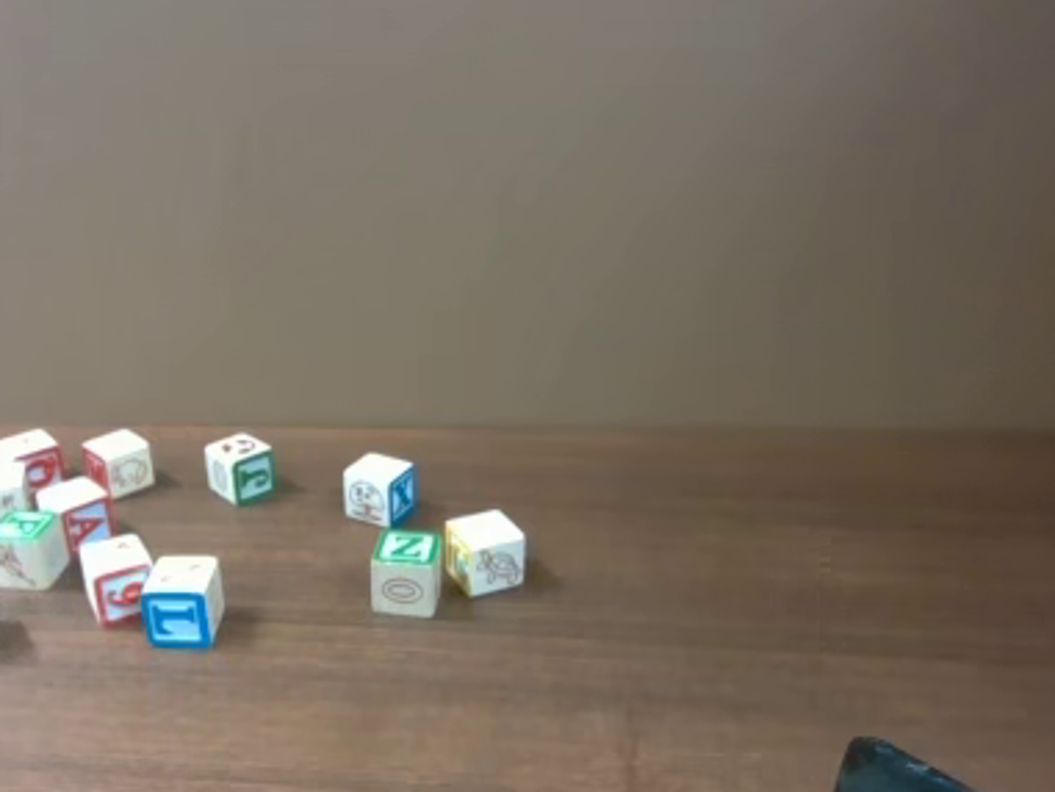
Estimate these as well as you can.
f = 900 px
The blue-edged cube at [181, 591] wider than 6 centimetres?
No.
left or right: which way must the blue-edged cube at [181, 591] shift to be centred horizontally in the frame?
right
